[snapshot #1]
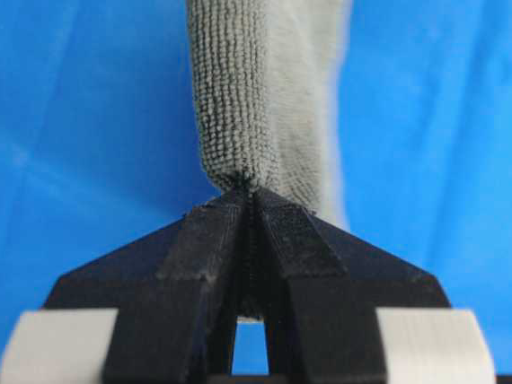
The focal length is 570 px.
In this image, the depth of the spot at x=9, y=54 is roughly 38.3 cm.
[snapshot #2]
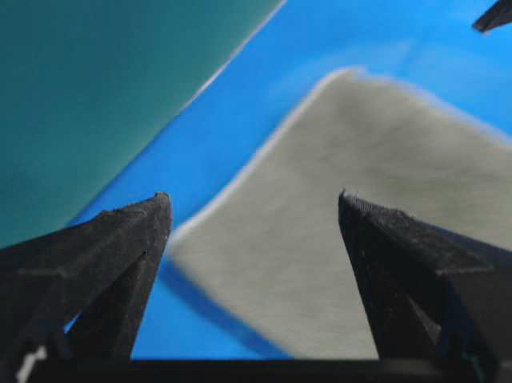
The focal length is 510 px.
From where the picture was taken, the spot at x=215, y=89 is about 43.5 cm away.
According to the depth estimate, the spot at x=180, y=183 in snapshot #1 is 39.1 cm from the camera.
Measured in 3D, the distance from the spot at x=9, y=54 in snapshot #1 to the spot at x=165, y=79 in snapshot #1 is 10.8 cm.
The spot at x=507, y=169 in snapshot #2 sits 37.8 cm from the camera.
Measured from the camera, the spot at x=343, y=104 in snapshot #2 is 41.9 cm away.
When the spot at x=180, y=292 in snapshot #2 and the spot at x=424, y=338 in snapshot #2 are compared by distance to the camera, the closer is the spot at x=424, y=338 in snapshot #2.
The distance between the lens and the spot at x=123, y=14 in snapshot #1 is 38.9 cm.
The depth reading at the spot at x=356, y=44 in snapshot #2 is 47.4 cm.
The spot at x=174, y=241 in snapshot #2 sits 34.4 cm from the camera.
